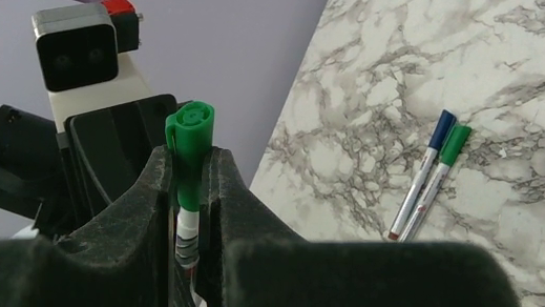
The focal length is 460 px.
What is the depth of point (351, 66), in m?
0.673
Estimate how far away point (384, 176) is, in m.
0.509
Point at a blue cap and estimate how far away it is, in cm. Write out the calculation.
Position in the image: (446, 120)
Edges: (435, 148), (450, 113)
Apparent span = √((450 − 435)² + (148 − 113)²) = 38 px
Real span ≈ 3.8 cm
Distance = focal length × real span / apparent span = 460 × 3.8 / 38 = 46.0 cm
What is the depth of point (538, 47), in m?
0.401
